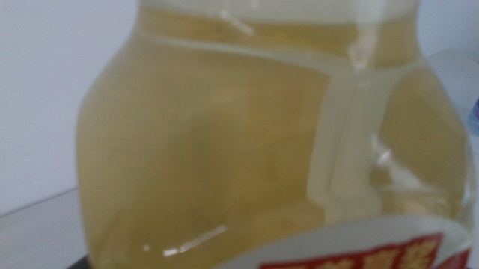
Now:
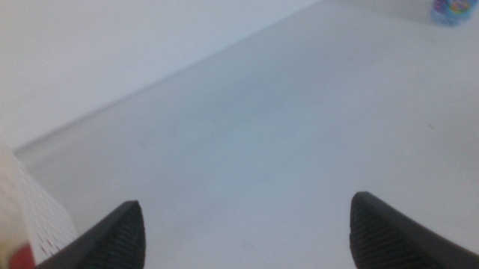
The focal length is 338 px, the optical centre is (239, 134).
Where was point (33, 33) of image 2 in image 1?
out of view
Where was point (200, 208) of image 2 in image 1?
out of view
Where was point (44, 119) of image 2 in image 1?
out of view
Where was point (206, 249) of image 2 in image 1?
out of view
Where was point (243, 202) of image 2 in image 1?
out of view
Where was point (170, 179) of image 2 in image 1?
out of view
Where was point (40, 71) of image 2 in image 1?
out of view
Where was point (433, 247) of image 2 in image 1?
on the gripper
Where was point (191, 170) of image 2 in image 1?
out of view
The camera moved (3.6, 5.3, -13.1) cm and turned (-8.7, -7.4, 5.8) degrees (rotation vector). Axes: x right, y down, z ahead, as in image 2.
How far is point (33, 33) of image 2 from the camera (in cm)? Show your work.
In image 1: out of view, so can't triangulate
Depth by eye ≈ 44.9 cm
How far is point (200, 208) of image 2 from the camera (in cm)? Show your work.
In image 1: out of view, so can't triangulate
Depth by eye ≈ 45.6 cm
